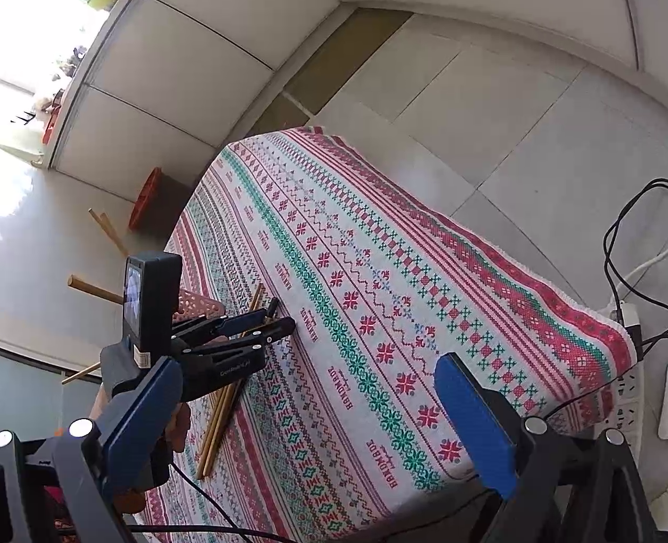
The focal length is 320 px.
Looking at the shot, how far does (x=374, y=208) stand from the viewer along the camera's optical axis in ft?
0.929

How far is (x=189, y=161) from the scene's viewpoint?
3.998 feet

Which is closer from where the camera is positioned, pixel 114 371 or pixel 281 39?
pixel 114 371

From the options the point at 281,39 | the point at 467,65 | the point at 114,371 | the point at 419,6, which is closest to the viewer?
the point at 114,371

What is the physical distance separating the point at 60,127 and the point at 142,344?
1.290 meters

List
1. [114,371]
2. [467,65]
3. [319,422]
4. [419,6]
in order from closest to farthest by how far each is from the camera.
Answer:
[114,371]
[319,422]
[467,65]
[419,6]

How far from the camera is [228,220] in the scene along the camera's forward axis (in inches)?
19.15

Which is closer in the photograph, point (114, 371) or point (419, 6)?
point (114, 371)

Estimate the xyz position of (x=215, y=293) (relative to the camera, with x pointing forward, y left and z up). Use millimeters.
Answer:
(445, 170, -31)

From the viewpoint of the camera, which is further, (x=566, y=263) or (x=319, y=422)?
(x=566, y=263)

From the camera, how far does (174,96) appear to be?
3.264 ft

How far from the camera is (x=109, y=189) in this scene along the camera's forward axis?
1123 millimetres

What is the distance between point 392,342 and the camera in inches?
9.05

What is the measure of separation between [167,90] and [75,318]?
34.64 inches

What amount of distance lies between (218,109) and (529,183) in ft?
3.757

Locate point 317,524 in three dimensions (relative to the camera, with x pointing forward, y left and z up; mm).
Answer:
(211, 9, -214)

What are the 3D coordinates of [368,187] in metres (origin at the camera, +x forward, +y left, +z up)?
(0.305, -0.034, 0.081)

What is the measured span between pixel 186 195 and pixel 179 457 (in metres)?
0.980

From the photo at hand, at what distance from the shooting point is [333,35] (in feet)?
3.407

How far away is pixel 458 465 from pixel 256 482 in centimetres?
21.2

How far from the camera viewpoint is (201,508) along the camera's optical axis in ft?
1.047

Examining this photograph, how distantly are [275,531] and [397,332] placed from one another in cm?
23.2

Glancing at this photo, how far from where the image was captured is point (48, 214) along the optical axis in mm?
799
